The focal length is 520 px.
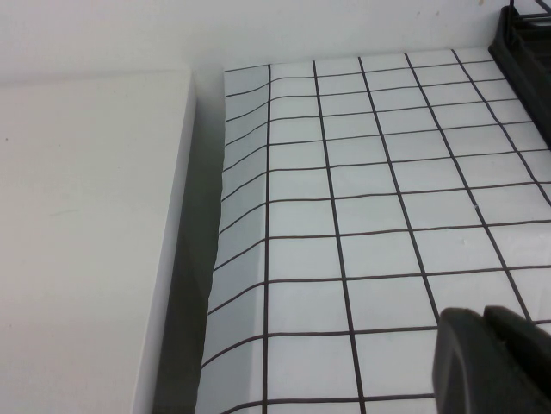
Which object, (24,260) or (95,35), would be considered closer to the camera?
(24,260)

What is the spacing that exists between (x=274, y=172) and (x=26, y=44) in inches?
13.34

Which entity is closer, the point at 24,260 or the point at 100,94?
the point at 24,260

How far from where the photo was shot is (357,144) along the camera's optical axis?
1.492ft

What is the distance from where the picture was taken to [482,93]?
507mm

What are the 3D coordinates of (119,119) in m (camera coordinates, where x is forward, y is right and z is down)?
(0.520, -0.156, -0.092)

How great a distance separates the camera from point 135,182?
0.437m

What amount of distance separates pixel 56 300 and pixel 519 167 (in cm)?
35.2

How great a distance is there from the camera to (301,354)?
0.970 feet

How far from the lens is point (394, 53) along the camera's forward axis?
1.927ft

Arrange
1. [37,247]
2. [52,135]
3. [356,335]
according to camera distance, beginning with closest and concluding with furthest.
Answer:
[356,335] < [37,247] < [52,135]

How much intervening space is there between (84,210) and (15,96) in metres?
0.248

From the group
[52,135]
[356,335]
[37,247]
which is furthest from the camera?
[52,135]

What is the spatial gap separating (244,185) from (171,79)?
0.218m

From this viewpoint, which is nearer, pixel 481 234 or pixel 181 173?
pixel 481 234

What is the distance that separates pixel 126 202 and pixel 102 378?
16.1cm

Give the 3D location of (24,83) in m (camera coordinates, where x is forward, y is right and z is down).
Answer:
(0.601, -0.288, -0.147)

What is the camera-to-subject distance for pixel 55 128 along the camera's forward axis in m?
0.516

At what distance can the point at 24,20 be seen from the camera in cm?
55.5

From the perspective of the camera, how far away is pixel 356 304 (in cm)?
31.9

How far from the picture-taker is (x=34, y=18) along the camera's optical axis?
1.817ft

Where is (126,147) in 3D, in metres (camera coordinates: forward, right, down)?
(0.480, -0.137, -0.059)

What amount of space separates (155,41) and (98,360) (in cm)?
38.0
